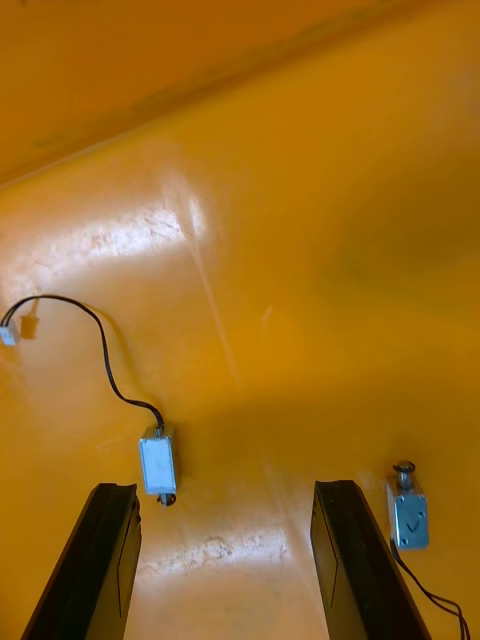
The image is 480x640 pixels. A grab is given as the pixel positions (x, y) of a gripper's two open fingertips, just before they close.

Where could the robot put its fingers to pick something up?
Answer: [[119, 464], [209, 465]]

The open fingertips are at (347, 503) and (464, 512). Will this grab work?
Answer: Yes

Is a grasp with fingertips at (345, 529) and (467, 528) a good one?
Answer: Yes

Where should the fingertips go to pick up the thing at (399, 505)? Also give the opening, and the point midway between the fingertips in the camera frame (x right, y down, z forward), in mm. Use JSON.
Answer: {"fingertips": [[356, 505], [455, 503]], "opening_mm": 34, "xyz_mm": [62, 69, 138]}

